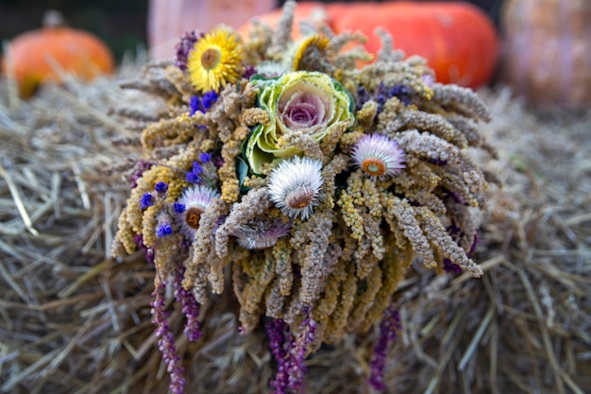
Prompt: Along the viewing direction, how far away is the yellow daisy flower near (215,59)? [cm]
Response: 61.3 centimetres

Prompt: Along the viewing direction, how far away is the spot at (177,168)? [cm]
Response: 59.9 centimetres

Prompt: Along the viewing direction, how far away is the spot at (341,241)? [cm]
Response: 59.9 centimetres

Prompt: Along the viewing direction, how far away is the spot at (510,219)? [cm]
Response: 78.3 centimetres

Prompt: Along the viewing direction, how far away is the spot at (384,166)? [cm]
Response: 57.8 centimetres

